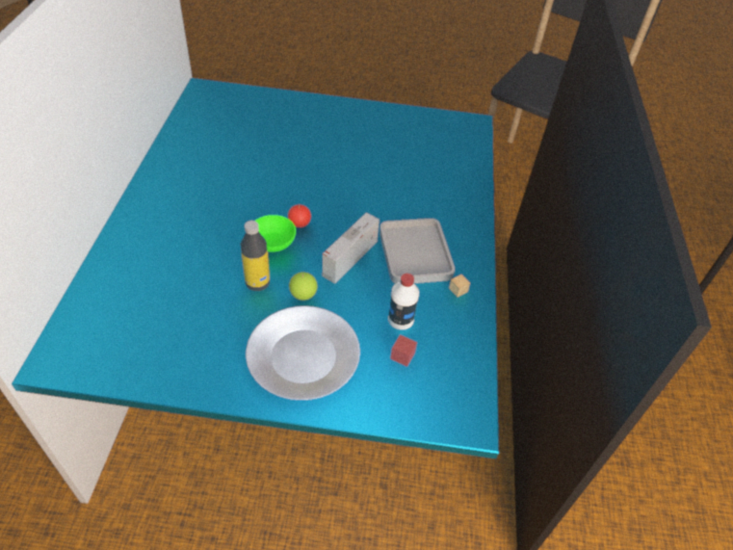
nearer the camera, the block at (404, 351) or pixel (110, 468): the block at (404, 351)
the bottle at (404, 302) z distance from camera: 1.39 m
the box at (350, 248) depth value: 1.52 m
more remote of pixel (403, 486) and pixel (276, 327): pixel (403, 486)
